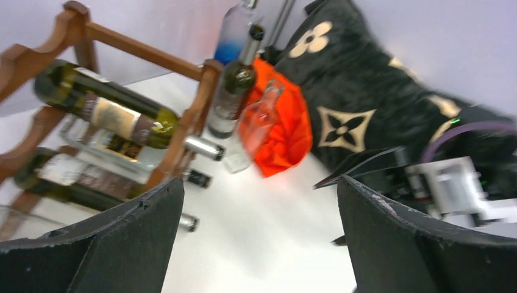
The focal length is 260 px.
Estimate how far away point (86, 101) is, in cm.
38.3
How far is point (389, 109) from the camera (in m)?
0.598
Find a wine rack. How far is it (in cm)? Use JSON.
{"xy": [24, 61], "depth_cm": 30.8}
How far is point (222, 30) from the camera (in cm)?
51.9
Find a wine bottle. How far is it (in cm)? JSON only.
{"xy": [72, 88], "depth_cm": 38.3}
